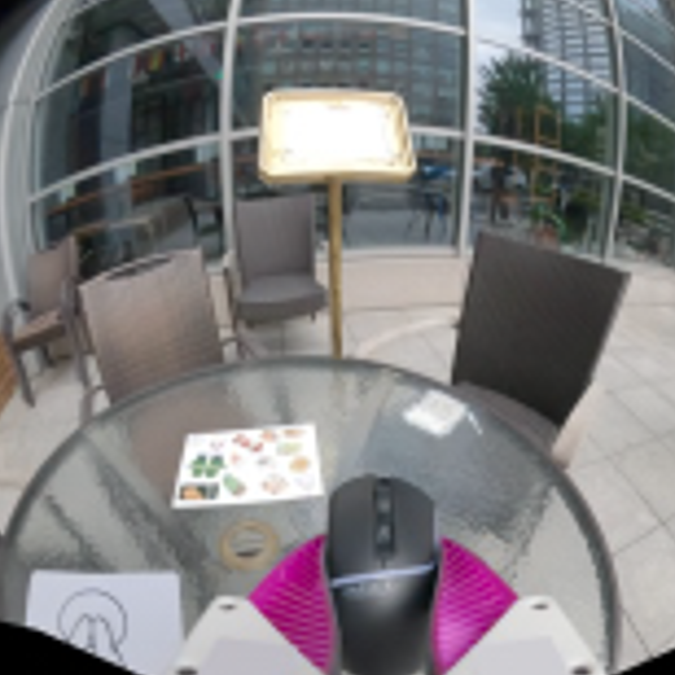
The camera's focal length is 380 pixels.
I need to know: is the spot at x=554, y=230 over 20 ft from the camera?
No.

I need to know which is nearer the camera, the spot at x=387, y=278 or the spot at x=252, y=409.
spot at x=252, y=409

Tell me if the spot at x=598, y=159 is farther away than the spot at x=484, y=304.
Yes.

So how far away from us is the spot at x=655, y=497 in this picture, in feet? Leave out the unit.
3.8

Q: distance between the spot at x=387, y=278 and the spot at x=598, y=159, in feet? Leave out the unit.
8.1

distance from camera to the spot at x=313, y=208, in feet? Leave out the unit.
8.1

